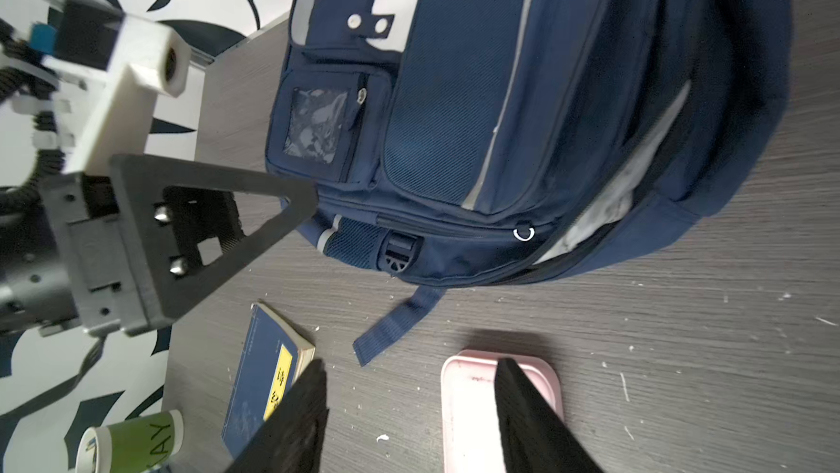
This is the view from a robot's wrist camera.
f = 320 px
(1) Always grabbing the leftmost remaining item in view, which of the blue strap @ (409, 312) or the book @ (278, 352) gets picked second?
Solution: The blue strap.
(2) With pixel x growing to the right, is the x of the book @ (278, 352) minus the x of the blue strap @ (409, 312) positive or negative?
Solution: Negative.
